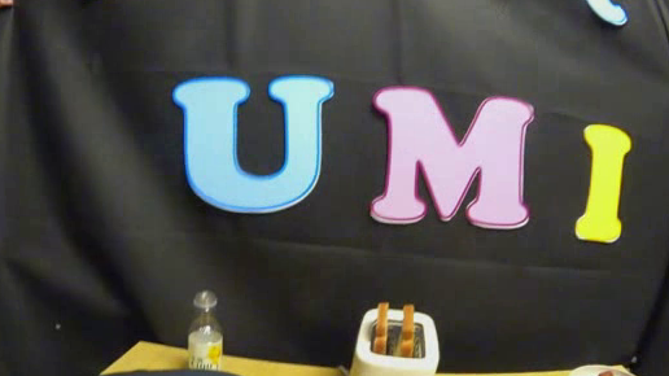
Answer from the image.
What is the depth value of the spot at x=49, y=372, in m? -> about 0.784 m
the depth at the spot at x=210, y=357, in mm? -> about 675 mm
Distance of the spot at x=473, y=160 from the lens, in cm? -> about 85.8 cm
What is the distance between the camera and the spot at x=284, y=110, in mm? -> about 839 mm
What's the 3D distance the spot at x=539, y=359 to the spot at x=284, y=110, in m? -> about 0.892 m
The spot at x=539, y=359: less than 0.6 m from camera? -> no
